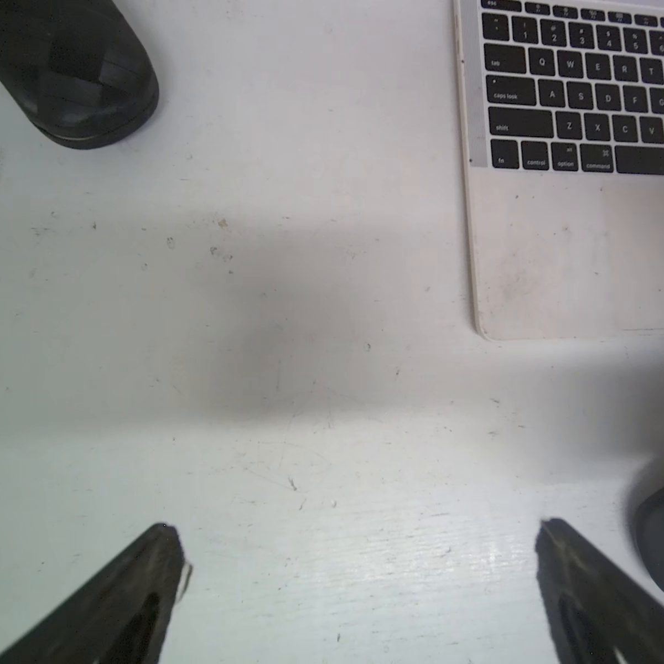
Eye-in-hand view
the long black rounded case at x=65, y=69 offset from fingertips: 12.7 centimeters left; 10.8 centimeters up; 12.7 centimeters forward
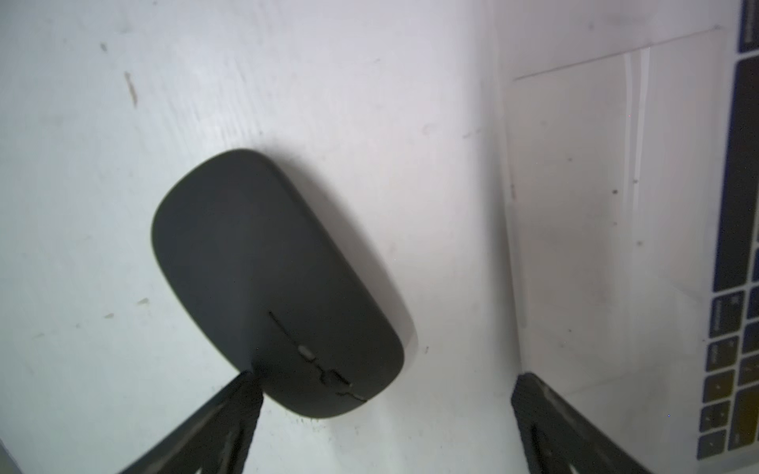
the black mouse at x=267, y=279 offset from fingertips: 3.9 centimeters left; 3.6 centimeters up; 1.1 centimeters forward
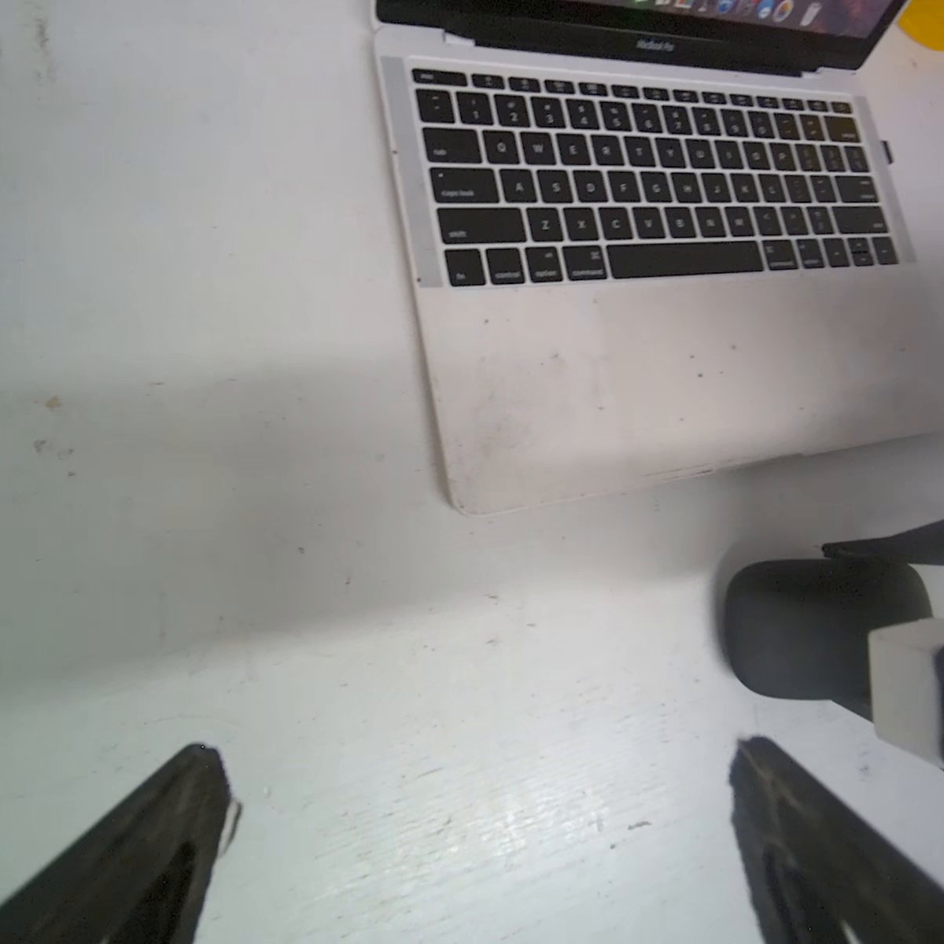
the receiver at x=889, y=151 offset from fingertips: 25.2 centimeters right; 10.2 centimeters up; 31.1 centimeters forward
